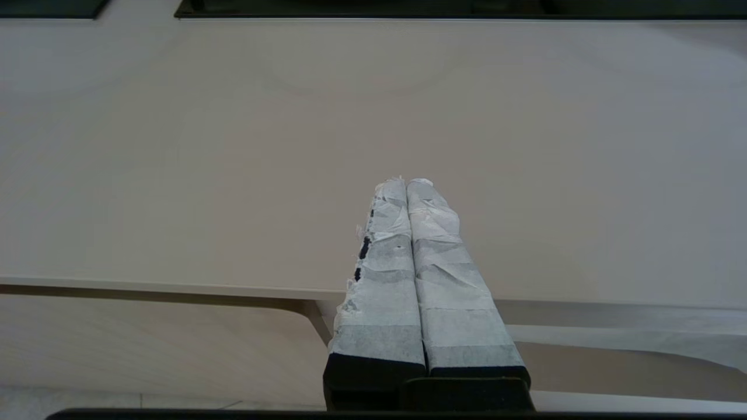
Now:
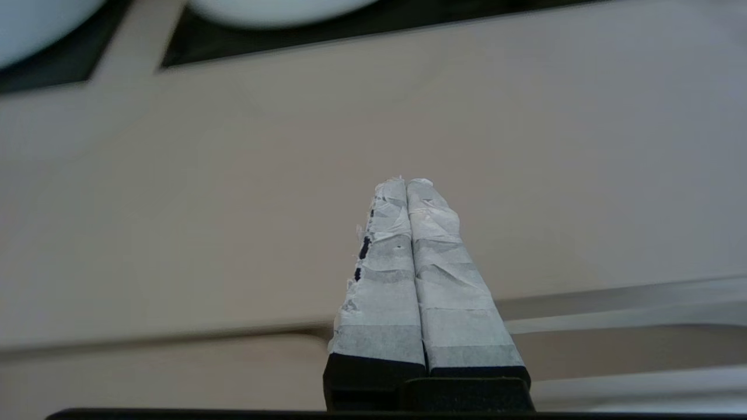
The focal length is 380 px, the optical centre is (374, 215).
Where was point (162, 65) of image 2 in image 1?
[175, 15]
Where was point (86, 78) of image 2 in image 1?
[94, 15]
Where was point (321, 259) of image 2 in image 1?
[319, 232]
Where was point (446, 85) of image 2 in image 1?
[465, 79]
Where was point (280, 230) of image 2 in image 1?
[280, 198]
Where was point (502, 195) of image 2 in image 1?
[507, 194]
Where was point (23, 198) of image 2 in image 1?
[12, 128]
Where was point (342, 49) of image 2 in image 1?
[364, 27]
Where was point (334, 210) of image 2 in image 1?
[337, 186]
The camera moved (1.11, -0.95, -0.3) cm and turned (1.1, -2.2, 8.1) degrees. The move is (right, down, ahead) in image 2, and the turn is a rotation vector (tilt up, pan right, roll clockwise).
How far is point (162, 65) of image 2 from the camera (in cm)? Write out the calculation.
Match in image 1: (175, 15)
Lens distortion: small
Corrected for the turn = (175, 15) rotated by (-1.1, 2.2, -8.1) degrees = (170, 56)
Shift in y = 56 − 65 = -9 px, too small to triangulate
Estimated depth ≈ 41.2 cm
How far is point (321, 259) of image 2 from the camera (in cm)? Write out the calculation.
Match in image 1: (319, 232)
Lens distortion: small
Corrected for the turn = (319, 232) rotated by (-1.1, 2.2, -8.1) degrees = (337, 246)
Shift in x = 337 − 321 = 16 px
Pixels from centre = 337 − 374 = -37 px
Depth = (focal length × move right − pixels from centre × move ahead) ÷ shift = (380 × 1.11 − (-37) × (-0.3)) ÷ 16 = (421.8 − 11.1) ÷ 16 = 410.7 ÷ 16 = 25.7 cm
